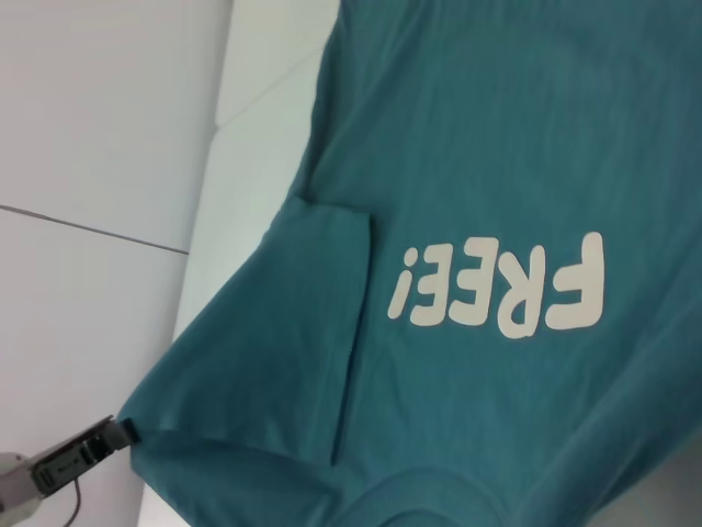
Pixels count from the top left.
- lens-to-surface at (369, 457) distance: 18 inches
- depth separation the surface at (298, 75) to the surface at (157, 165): 8 inches
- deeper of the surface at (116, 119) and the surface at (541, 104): the surface at (116, 119)
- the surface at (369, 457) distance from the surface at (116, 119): 26 inches
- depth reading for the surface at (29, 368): 33 inches
